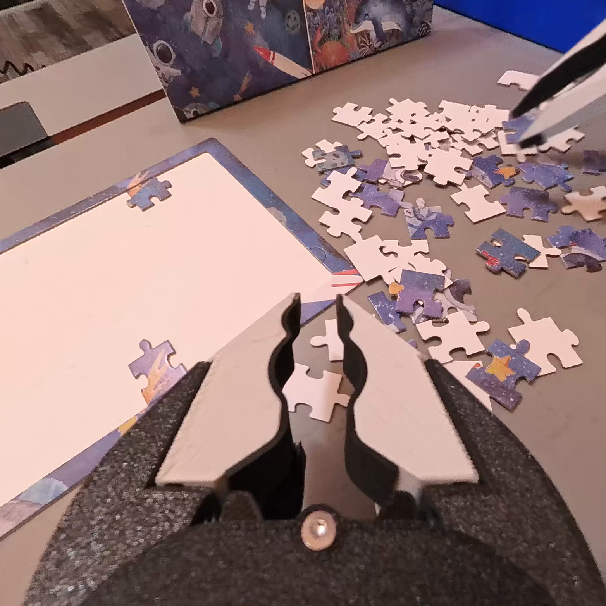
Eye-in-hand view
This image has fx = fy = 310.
Out of pixel [307, 477] and pixel [404, 69], closest to the camera is pixel [307, 477].
Pixel [601, 121] has a depth from the camera of 263 millimeters.
The photo places pixel [503, 566] at a depth of 42 millimeters.
The distance between the lens and the puzzle box at [273, 28] is 317 millimeters.
From where the picture was taken, the puzzle tray at [72, 278] is about 239 millimeters away.
Checking pixel [222, 102] against pixel [111, 59], the one with less depth is pixel [222, 102].
